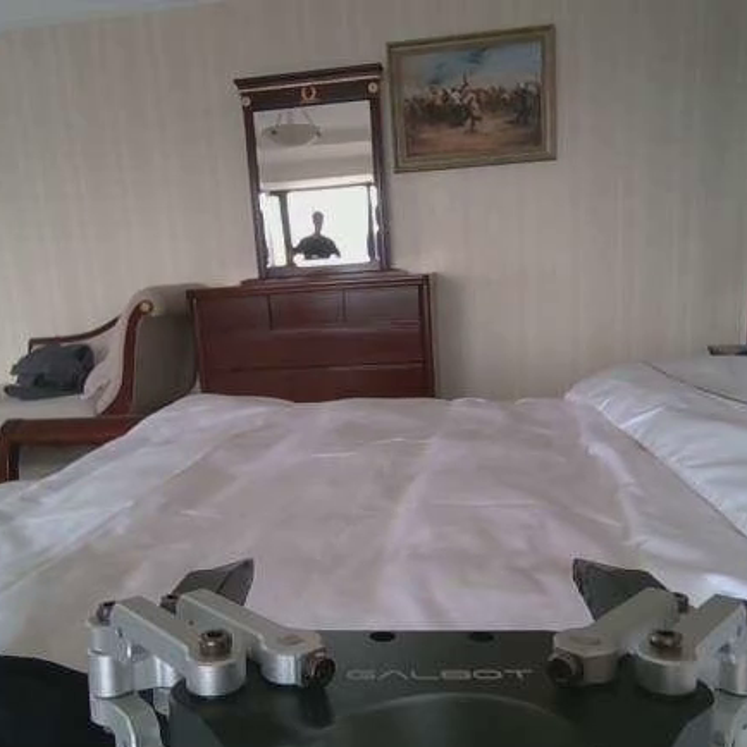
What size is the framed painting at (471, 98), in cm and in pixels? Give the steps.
Physical size ≈ 78.4 cm
Edge pixels: (393, 105), (554, 92)
Size in the image = √((554 − 393)² + (105 − 92)²) = 162 px
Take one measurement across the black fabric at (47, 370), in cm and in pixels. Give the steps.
Physical size ≈ 37.4 cm
Edge pixels: (16, 375), (93, 365)
Size in the image = √((93 − 16)² + (375 − 365)²) = 78 px
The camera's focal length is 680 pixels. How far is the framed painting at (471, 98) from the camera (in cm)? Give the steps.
Distance from the camera = focal length × physical size ÷ size in the image = 680 × 78.4 ÷ 162 = 329.1 cm
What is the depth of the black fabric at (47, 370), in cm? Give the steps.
Distance from the camera = focal length × physical size ÷ size in the image = 680 × 37.4 ÷ 78 = 326.1 cm
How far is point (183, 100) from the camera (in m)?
3.47
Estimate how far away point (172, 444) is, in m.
1.31
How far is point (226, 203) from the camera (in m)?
3.57
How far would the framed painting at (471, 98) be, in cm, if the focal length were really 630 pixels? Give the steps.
Distance from the camera = focal length × physical size ÷ size in the image = 630 × 78.4 ÷ 162 = 304.9 cm
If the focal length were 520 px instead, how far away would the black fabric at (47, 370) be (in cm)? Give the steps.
Distance from the camera = focal length × physical size ÷ size in the image = 520 × 37.4 ÷ 78 = 249.3 cm
